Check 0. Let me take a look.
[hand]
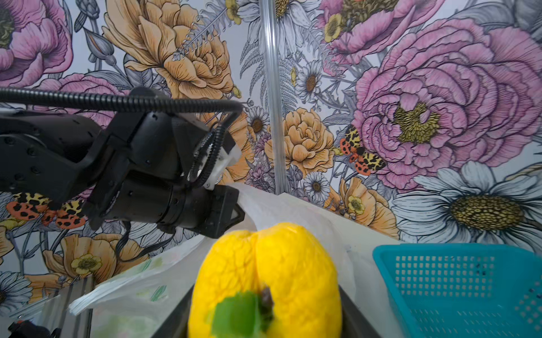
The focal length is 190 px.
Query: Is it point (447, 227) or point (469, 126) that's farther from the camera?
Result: Point (447, 227) lies farther out.
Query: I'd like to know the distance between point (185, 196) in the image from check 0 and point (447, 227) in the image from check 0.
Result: roughly 23.4 in
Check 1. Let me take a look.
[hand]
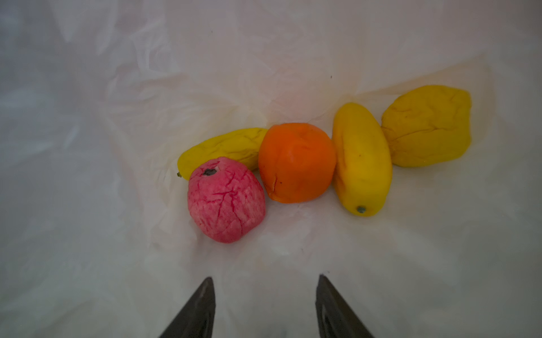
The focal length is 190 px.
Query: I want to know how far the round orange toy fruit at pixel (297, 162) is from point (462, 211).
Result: 6.0 in
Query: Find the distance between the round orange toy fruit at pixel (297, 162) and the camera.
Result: That's 6.3 in.
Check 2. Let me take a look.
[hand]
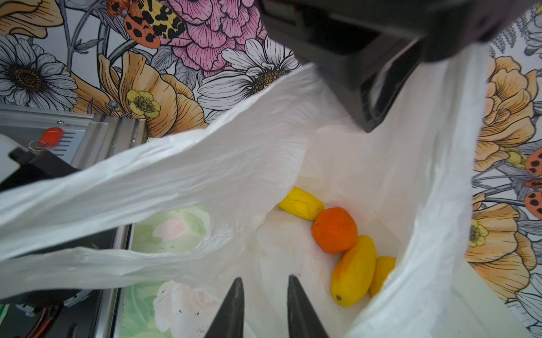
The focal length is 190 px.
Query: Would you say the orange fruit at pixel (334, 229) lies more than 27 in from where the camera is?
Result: no
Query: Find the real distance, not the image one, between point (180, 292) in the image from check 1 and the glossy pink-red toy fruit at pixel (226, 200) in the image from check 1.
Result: That's roughly 3.4 in.
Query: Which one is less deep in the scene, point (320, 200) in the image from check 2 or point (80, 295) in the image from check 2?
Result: Point (80, 295) in the image from check 2.
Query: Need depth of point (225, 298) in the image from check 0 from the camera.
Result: I'd estimate 2.4 in.
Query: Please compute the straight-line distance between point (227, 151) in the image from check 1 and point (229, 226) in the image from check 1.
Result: That's roughly 2.9 in.
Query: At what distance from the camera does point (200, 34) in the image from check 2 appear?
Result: Close to 13.7 in.
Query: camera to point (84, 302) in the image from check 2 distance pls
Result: Roughly 8.0 in.
